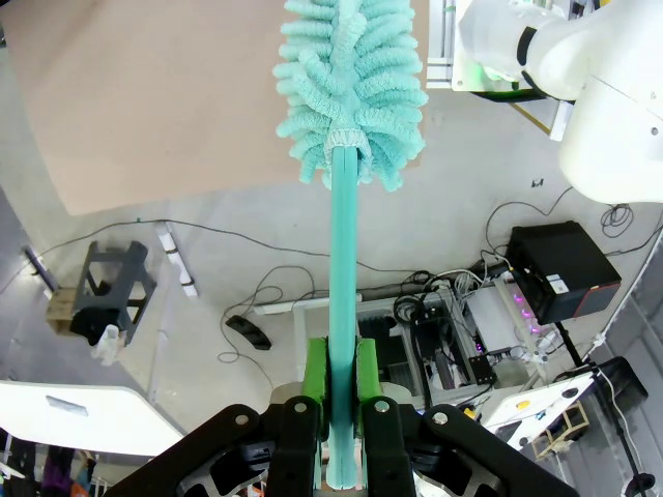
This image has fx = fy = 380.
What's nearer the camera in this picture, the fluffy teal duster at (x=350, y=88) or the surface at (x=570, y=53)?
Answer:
Should be the fluffy teal duster at (x=350, y=88).
